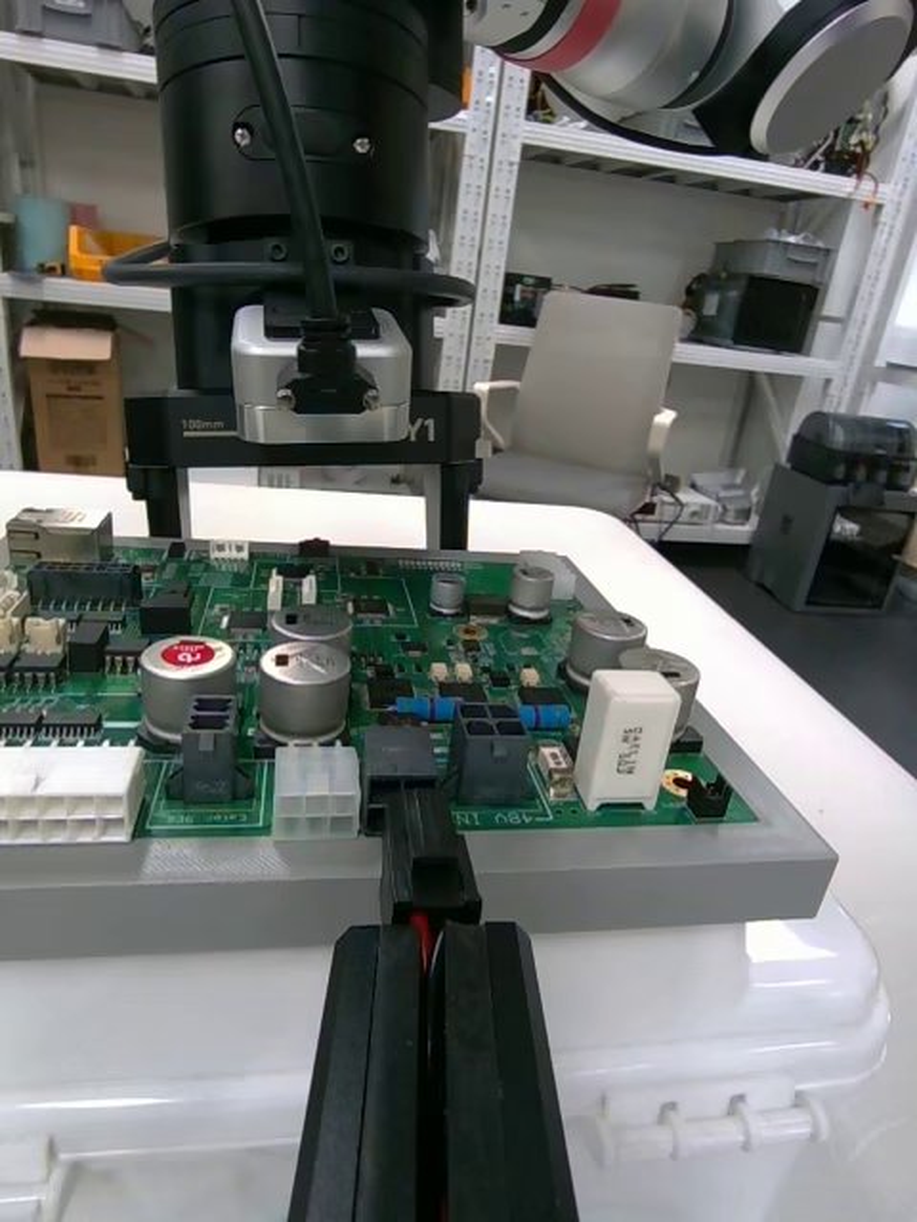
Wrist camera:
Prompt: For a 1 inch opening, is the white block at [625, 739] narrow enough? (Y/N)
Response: Y

